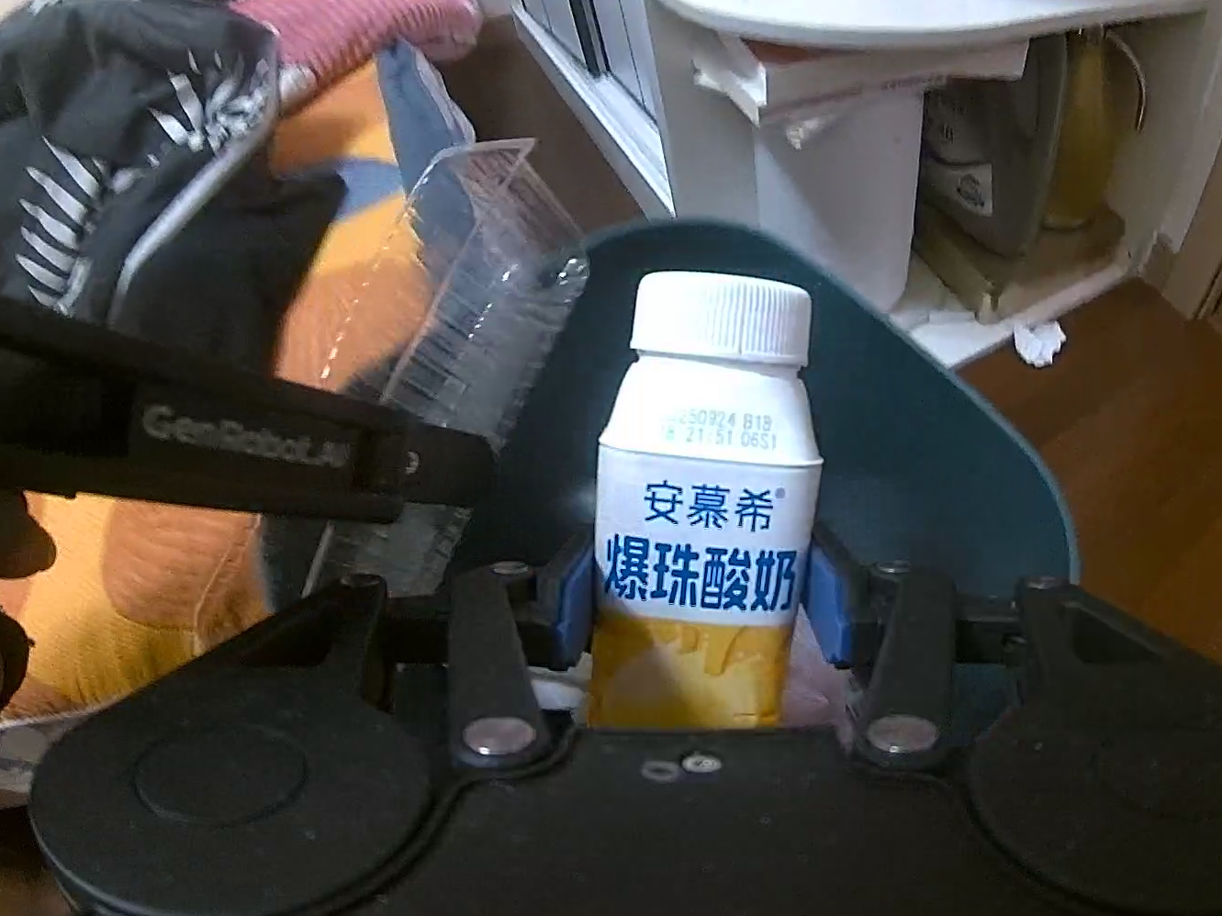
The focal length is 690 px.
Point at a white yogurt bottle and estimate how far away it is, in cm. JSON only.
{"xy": [710, 471], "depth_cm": 11.5}
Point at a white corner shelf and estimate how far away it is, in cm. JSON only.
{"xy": [921, 3], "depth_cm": 45.8}
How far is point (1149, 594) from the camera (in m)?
0.562
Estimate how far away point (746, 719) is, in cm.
11.7
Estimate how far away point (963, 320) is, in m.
0.788
